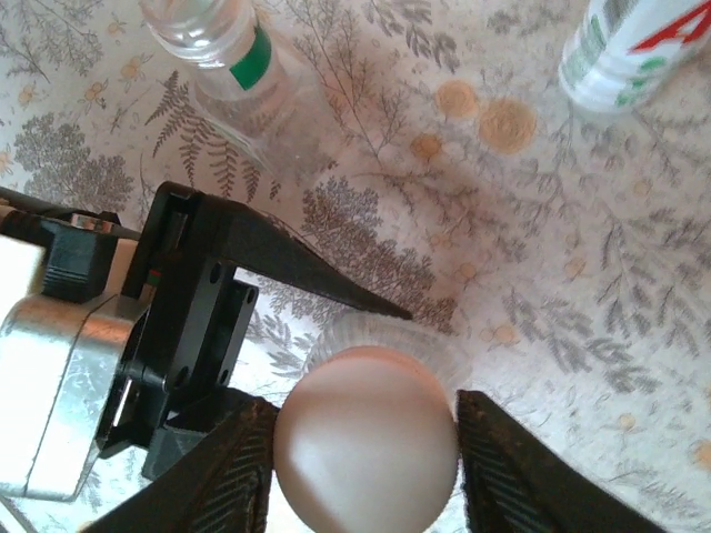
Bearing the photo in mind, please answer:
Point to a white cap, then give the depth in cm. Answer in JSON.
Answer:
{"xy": [367, 445], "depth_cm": 8.7}

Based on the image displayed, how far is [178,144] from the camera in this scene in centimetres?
33.2

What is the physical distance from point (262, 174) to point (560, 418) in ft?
0.856

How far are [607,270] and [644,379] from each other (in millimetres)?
71

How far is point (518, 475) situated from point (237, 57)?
18.4cm

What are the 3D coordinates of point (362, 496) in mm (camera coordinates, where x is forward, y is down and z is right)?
(88, 46, 1)

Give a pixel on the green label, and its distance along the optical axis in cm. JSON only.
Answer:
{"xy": [239, 78], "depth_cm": 19.1}

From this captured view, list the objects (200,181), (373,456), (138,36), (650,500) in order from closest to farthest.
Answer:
(373,456) → (650,500) → (200,181) → (138,36)

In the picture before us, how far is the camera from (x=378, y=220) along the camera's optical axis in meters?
0.302

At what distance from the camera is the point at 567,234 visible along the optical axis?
11.12 inches

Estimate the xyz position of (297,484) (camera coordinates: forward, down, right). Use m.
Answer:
(0.090, 0.045, -0.013)

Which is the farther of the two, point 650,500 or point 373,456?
point 650,500

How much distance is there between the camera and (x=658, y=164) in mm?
279

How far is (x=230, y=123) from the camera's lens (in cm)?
22.2

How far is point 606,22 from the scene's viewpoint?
0.732 ft

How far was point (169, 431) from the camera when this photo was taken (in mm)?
146

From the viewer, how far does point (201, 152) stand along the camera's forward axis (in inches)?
12.91

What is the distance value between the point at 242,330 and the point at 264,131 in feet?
0.344
